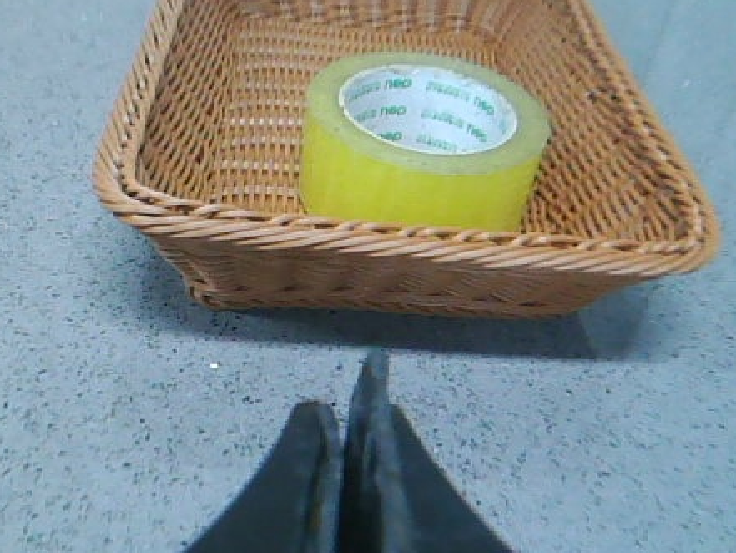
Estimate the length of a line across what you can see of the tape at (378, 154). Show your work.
True span ≈ 10.2 cm
Edge pixels: (304, 128), (541, 152)
Span in the image = √((541 - 304)² + (152 - 128)²) = 238 px
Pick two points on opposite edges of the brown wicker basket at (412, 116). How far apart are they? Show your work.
True span ≈ 24.2 cm
Edge pixels: (116, 107), (659, 124)
Span in the image = √((659 - 116)² + (124 - 107)²) = 543 px
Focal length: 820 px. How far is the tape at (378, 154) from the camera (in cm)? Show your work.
Distance from the camera = focal length × true span / span in the image = 820 × 10.2 / 238 = 35.1 cm
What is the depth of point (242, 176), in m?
0.41
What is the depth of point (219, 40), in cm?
48.6
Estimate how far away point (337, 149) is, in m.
0.34
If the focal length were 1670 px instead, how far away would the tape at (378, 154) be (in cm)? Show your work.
Distance from the camera = focal length × true span / span in the image = 1670 × 10.2 / 238 = 71.6 cm
